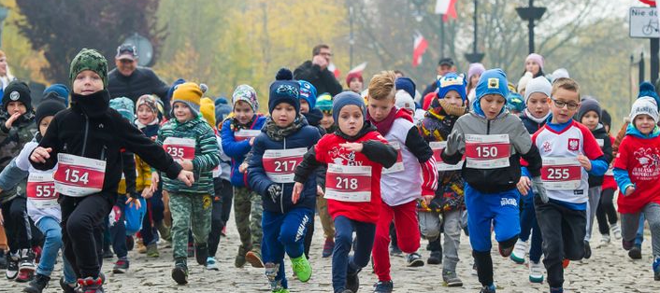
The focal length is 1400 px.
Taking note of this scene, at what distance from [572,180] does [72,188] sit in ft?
13.2

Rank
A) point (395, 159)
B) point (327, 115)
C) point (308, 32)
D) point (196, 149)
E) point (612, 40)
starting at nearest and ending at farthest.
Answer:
point (395, 159) < point (196, 149) < point (327, 115) < point (612, 40) < point (308, 32)

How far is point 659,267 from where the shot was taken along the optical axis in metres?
12.3

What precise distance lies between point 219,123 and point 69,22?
3198 cm

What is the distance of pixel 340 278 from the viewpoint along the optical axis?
10.0m

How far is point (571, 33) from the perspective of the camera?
2447 inches

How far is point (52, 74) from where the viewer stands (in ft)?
163

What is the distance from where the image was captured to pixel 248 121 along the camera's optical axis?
13383mm

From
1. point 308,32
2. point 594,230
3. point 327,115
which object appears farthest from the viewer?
point 308,32

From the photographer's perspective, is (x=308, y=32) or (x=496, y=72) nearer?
(x=496, y=72)

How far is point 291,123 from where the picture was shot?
11.2 m

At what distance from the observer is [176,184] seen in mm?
12825

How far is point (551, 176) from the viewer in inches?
441

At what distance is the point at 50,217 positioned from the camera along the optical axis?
38.5ft

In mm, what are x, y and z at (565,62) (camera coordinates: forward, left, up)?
(65753, -11033, 3927)

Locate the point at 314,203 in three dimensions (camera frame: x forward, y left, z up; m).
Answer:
(11.03, 0.12, -0.45)

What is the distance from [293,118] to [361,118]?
120cm

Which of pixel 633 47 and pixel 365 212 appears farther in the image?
pixel 633 47

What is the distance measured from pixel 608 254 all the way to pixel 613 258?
22.8 inches

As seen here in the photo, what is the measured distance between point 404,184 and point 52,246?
9.60 feet

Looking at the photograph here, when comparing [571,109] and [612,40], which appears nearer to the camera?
[571,109]

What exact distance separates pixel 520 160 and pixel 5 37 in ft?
168

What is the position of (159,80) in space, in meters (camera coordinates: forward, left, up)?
(17.25, 2.09, 0.81)
